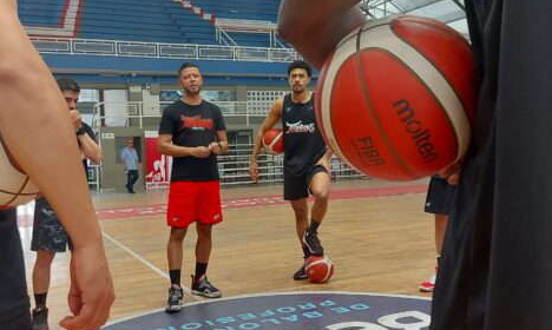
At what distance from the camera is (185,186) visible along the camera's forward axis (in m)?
4.17

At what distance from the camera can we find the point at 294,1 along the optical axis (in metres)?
0.88

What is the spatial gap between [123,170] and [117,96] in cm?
493

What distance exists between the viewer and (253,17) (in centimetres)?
2376

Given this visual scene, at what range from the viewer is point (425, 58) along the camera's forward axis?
96 centimetres

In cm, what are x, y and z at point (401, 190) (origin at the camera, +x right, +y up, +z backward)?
(299, -61, -1291)

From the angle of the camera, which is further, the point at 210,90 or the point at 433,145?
the point at 210,90

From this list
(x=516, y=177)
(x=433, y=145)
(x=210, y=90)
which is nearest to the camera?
(x=516, y=177)

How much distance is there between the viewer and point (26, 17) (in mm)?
18599

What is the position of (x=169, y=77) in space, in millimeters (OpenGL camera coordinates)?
(-3617, 2975, -17738)

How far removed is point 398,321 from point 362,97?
2722 millimetres

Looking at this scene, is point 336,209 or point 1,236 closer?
point 1,236

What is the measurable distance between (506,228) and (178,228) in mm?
3627

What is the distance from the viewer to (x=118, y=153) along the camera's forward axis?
1704 centimetres

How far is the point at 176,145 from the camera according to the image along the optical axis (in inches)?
168

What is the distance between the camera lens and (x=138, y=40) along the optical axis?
1986cm

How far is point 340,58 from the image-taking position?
1.03 metres

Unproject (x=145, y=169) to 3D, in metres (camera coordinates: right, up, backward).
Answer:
(-4.04, -0.13, -16.15)

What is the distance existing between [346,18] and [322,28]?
0.07 meters

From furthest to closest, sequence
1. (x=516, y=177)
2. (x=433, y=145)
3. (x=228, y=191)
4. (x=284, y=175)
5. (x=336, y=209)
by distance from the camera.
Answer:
(x=228, y=191), (x=336, y=209), (x=284, y=175), (x=433, y=145), (x=516, y=177)

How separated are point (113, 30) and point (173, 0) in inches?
143

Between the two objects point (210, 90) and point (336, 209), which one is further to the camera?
point (210, 90)

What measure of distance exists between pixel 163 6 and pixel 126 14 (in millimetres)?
1778
